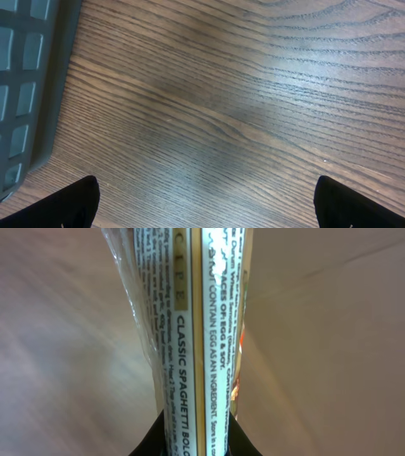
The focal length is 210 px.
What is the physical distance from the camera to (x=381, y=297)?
0.298 meters

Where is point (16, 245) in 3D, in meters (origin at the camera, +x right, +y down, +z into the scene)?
(-0.262, -0.136, 0.290)

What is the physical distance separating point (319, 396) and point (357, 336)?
0.677 ft

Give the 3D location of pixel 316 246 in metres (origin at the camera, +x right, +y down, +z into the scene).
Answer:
(0.182, -0.149, 0.318)

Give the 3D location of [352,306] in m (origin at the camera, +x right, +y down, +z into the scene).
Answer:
(0.248, -0.057, 0.332)

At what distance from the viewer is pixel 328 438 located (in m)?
0.564

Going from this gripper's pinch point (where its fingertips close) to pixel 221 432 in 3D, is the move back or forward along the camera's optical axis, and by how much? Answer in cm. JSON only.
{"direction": "back", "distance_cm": 3.3}

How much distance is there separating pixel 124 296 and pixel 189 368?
0.339 meters

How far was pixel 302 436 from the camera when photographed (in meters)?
0.547

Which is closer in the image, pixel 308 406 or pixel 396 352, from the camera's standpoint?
pixel 396 352

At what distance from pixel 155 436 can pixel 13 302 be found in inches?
13.35

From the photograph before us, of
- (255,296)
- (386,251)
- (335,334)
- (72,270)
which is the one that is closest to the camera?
(386,251)

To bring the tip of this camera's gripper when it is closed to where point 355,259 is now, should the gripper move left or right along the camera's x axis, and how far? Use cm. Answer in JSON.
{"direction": "right", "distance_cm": 22.4}

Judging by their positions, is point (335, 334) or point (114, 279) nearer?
point (114, 279)

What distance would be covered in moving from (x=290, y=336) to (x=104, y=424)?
0.403 metres

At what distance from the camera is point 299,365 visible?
48.7 centimetres

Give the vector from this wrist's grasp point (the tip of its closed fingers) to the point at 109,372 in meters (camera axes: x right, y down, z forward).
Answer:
(-0.148, 0.015, 0.238)

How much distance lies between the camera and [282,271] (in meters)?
0.383

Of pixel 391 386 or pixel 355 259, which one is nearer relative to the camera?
pixel 355 259

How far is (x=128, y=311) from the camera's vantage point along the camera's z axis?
14.06 inches

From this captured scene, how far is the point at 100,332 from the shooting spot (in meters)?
0.333

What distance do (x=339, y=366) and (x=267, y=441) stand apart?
234 mm

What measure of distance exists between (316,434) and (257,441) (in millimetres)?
218

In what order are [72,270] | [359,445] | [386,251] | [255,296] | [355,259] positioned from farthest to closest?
[359,445] > [255,296] > [72,270] > [355,259] > [386,251]

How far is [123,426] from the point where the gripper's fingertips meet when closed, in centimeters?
29.1

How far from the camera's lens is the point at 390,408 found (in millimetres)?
390

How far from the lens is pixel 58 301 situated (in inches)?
12.10
